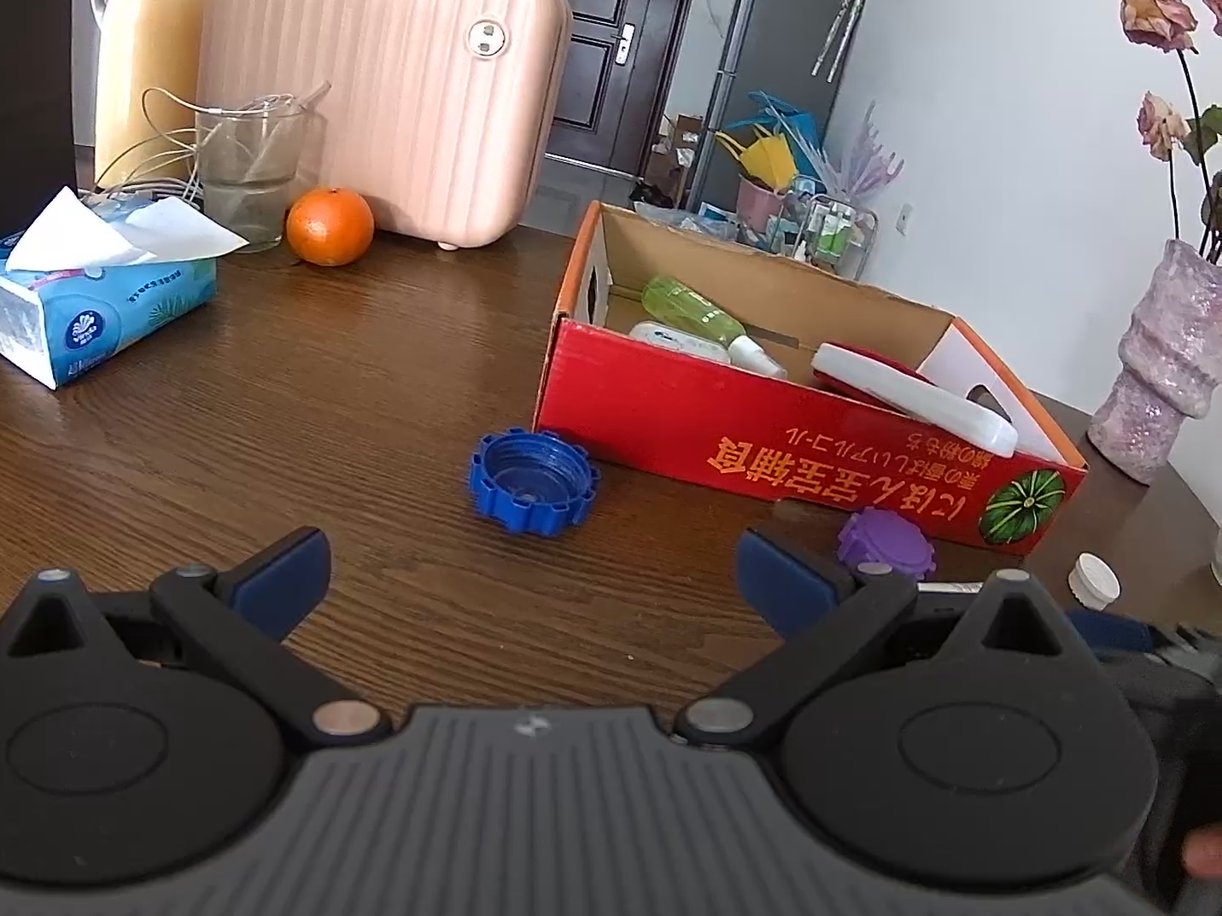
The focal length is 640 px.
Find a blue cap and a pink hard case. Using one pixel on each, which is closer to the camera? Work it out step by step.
Blue cap: pixel (527, 467), depth ≈ 28.3 cm
Pink hard case: pixel (436, 43), depth ≈ 41.3 cm
Depths: 28.3 < 41.3
Answer: blue cap
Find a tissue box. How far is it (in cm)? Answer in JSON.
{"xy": [57, 324], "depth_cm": 24.6}
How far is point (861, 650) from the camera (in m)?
0.07
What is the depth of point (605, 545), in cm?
26.1
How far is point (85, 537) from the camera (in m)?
0.20
